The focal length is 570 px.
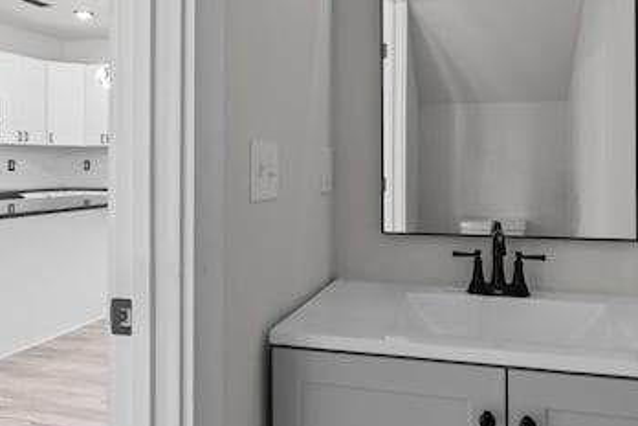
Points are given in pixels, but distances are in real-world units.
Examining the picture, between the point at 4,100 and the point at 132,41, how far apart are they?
562cm

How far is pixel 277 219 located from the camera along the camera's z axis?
1257 mm

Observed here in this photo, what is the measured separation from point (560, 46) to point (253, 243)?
1.01 metres

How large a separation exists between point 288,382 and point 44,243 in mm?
3120

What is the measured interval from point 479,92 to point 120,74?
101cm

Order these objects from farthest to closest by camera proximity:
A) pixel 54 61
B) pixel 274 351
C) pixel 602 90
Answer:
pixel 54 61 → pixel 602 90 → pixel 274 351

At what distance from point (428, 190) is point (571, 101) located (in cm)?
46

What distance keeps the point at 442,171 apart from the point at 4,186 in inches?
235

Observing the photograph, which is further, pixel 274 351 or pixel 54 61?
pixel 54 61

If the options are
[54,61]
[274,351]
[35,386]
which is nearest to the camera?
[274,351]

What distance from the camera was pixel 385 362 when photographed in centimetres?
115

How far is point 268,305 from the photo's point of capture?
1220 mm

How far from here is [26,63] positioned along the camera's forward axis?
5.98 m

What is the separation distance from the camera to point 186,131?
3.00ft

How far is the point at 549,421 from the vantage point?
1.05 m

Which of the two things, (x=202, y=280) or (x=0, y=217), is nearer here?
(x=202, y=280)

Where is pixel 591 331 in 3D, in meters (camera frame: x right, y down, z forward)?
(0.67, 0.29, 1.38)

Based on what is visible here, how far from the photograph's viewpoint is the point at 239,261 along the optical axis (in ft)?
3.52

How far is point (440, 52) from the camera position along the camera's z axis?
1.59 metres

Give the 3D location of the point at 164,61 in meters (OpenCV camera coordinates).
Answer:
(-0.24, -0.24, 0.91)

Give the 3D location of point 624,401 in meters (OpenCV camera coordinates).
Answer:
(0.55, 0.33, 1.01)

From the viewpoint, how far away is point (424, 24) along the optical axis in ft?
5.24
